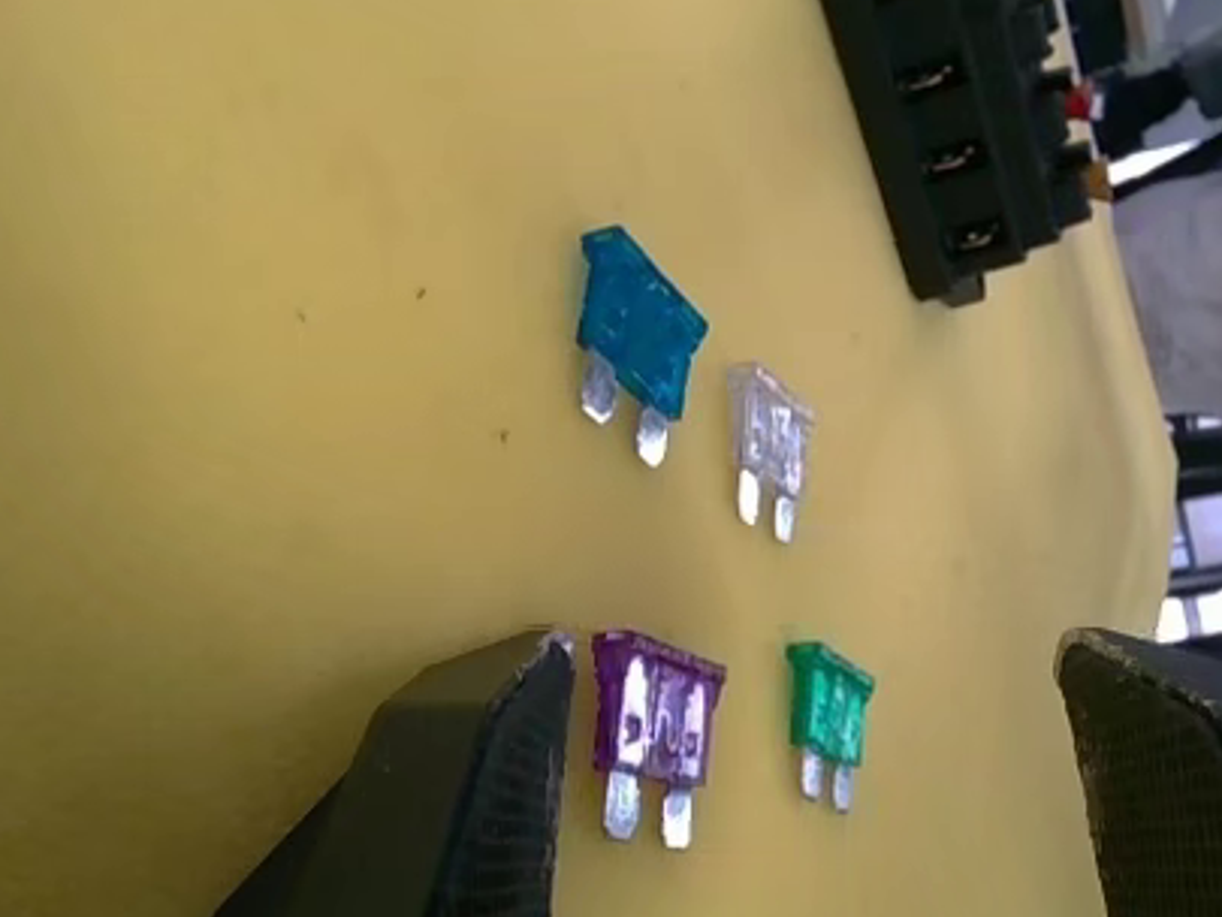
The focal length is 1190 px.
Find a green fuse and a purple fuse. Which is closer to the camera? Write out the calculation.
Green fuse: at (828, 686), depth: about 15.1 cm
Purple fuse: at (659, 692), depth: about 11.3 cm
Compare the depths: 11.3 < 15.1
Answer: purple fuse
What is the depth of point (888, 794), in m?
0.167
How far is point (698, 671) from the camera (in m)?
0.120
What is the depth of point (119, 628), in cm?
6.8
